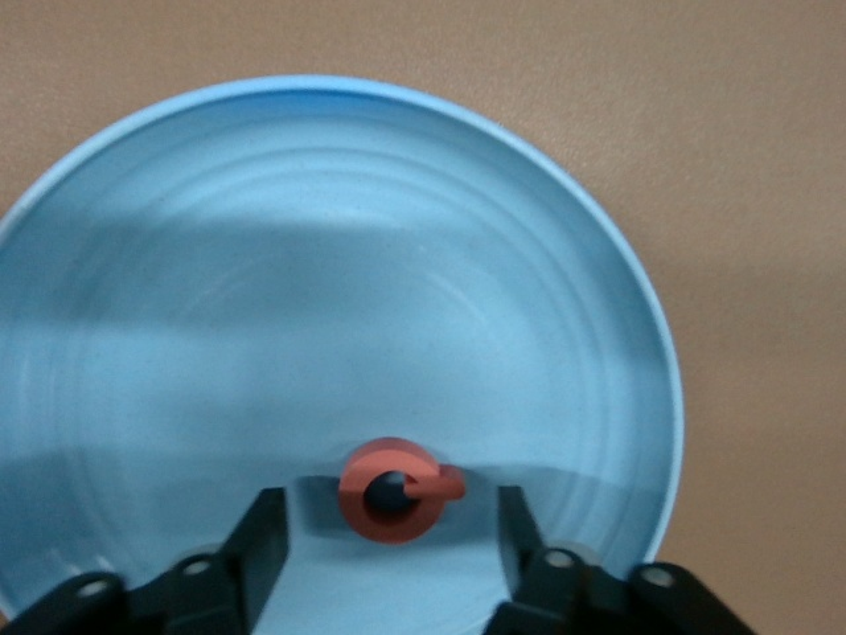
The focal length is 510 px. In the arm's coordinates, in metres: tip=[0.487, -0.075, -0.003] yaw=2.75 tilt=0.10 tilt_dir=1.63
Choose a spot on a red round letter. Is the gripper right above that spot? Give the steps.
Red round letter: at (393, 491)
Spot straight below the gripper: (392, 505)
Offset right in the image ≈ 0.000 m
Offset up in the image ≈ 0.008 m
Image right, in the arm's axes = (cos(yaw), sin(yaw)) = (cos(2.75), sin(2.75)) = (-0.924, 0.382)
Image up, in the arm's axes = (-sin(yaw), cos(yaw)) = (-0.382, -0.924)
Move = offset right × image right + offset up × image up = 0.000 × (-0.924, 0.382) + 0.008 × (-0.382, -0.924) = (-0.003, -0.007) m
Goal = tip + move = (0.487, -0.075) + (-0.003, -0.007) = (0.484, -0.082) m
Distance to move = √((-0.003)² + (-0.007)²) = 0.008 m
Lined up (within 0.02 m)? 0.008 < 0.02, so yes
